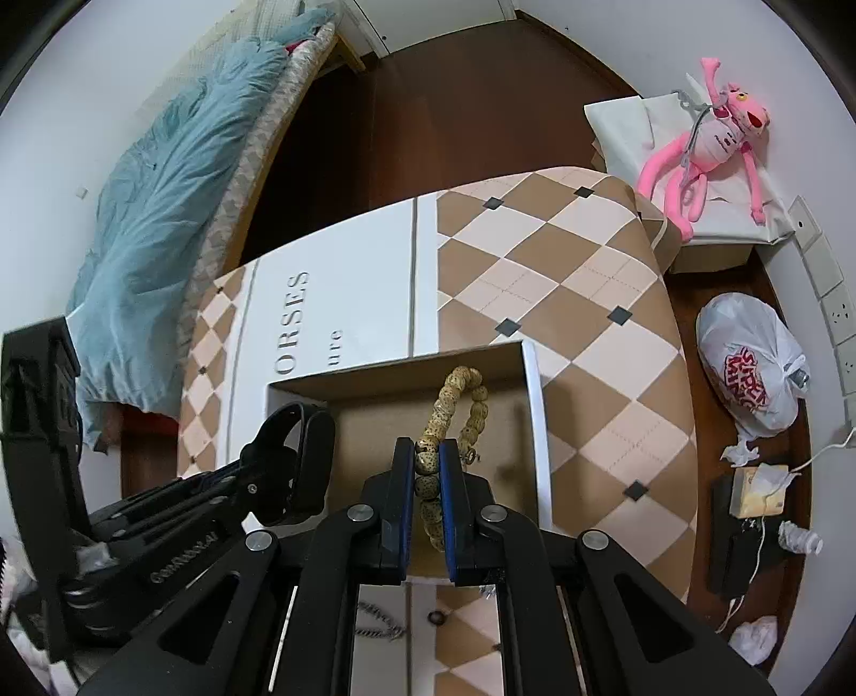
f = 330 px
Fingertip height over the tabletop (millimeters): 100
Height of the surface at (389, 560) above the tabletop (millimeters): 161
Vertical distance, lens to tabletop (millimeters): 225
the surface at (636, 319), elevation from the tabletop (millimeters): 0
